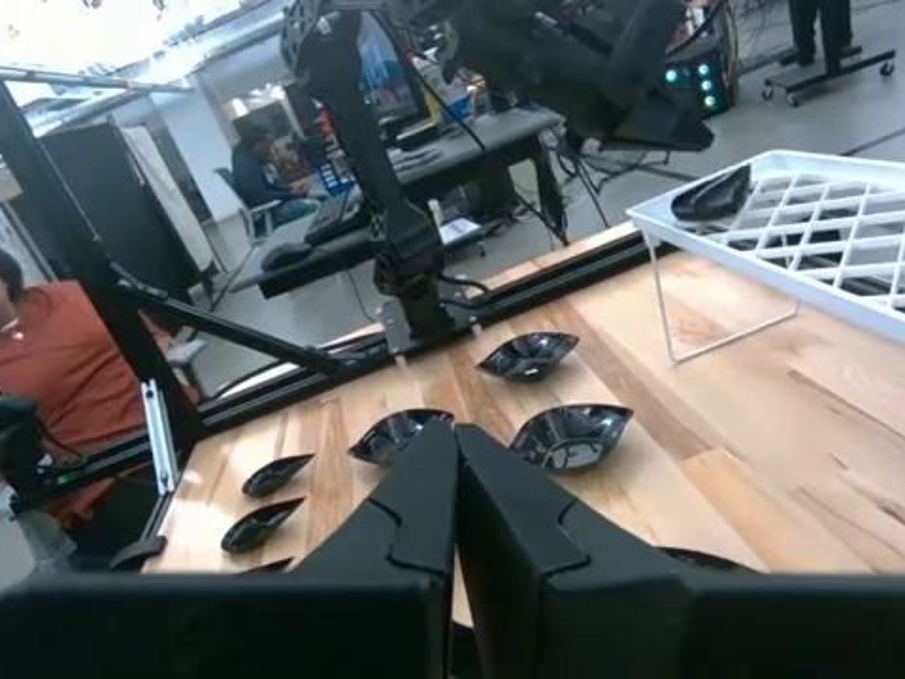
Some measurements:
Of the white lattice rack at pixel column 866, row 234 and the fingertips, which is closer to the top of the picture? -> the white lattice rack at pixel column 866, row 234
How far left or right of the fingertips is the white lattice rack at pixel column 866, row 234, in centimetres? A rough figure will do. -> 27 right
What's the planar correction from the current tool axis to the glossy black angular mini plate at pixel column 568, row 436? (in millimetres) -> 135 right / 201 down
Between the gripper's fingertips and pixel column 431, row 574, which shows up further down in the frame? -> pixel column 431, row 574
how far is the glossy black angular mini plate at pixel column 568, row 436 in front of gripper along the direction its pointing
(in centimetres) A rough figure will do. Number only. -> 36
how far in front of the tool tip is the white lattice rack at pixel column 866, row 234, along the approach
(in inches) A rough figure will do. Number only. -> 10
